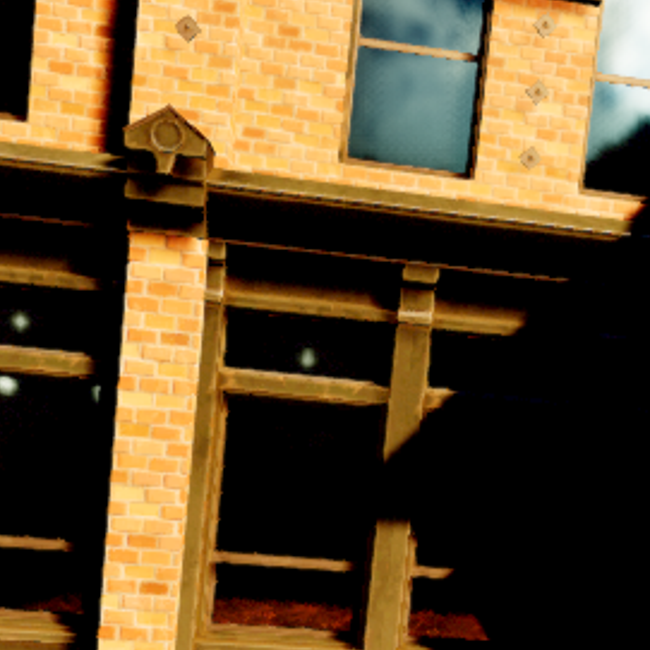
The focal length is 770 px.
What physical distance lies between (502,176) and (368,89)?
3.89 feet

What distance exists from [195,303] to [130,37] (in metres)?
1.96

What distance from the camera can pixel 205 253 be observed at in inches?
215

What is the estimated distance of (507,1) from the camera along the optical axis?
5.80m

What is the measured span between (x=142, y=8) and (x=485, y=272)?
2923 mm

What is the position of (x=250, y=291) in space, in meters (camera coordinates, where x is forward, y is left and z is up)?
(5.68, 0.50, 0.21)

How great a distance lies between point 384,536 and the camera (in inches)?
218

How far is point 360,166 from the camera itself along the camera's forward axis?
5782 millimetres

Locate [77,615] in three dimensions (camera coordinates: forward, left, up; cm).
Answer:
(575, 181, -218)

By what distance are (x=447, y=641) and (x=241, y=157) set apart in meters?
3.98

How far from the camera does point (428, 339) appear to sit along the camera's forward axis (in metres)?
5.58

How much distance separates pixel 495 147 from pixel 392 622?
3632 millimetres

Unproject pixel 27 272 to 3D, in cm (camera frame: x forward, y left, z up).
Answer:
(566, 202, 33)

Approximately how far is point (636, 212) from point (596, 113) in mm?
821

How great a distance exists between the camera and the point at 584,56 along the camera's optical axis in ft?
19.0

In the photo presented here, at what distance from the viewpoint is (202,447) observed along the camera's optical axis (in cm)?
558

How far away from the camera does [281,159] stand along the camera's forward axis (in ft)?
19.0

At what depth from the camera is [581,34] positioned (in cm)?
579
